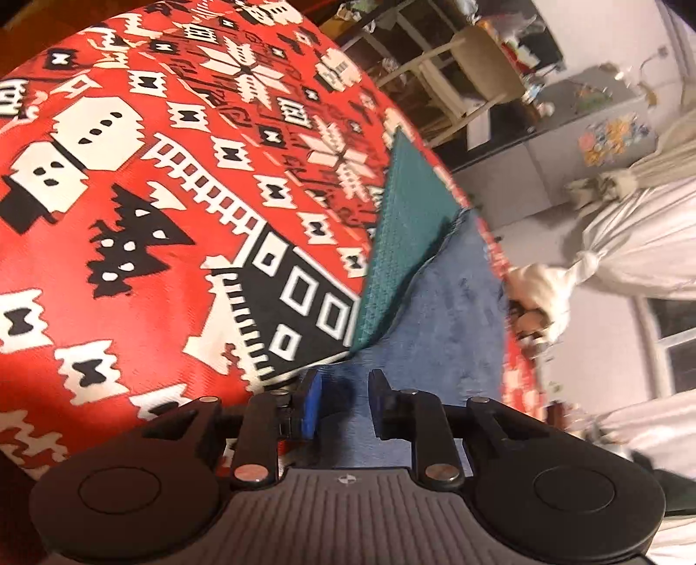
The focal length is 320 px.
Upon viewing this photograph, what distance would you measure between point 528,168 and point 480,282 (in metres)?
1.553

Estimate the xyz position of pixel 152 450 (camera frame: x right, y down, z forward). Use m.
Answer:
(-0.046, 0.035, 0.060)

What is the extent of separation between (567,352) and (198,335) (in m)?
1.635

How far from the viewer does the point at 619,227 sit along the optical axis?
1226 millimetres

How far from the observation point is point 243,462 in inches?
2.49

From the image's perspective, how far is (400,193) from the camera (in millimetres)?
368

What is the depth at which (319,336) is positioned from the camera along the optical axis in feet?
0.734

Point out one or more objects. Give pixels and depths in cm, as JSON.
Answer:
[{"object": "shorts", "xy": [448, 304], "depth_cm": 31.8}]

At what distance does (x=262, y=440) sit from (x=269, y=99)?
0.930ft

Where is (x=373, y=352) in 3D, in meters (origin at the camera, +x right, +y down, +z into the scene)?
(0.018, 0.035, 0.225)

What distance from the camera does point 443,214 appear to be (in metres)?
0.458

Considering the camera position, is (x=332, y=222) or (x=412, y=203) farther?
(x=412, y=203)

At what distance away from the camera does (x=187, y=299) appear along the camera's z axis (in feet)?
0.520

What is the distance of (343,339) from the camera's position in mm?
240

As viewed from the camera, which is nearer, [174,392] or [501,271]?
[174,392]

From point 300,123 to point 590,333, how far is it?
1.603 meters

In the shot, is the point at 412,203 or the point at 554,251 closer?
the point at 412,203

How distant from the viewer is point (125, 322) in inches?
5.13
